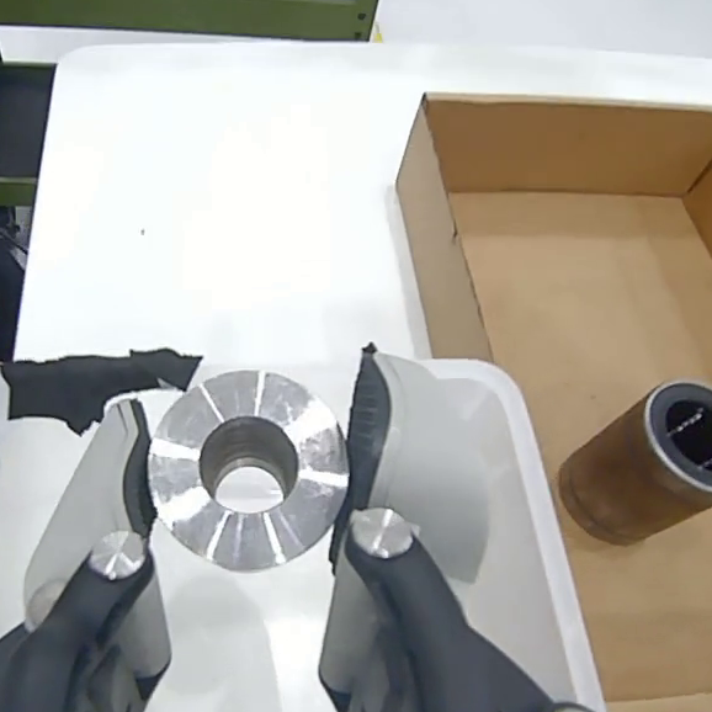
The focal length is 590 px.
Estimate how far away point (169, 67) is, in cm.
44.0
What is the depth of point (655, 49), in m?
1.559
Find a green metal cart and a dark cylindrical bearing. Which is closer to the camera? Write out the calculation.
Green metal cart: at (127, 9), depth ≈ 75.1 cm
Dark cylindrical bearing: at (658, 476), depth ≈ 22.5 cm
Compare the depths: 22.5 < 75.1
Closer to the camera: dark cylindrical bearing
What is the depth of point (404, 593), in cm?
8.1
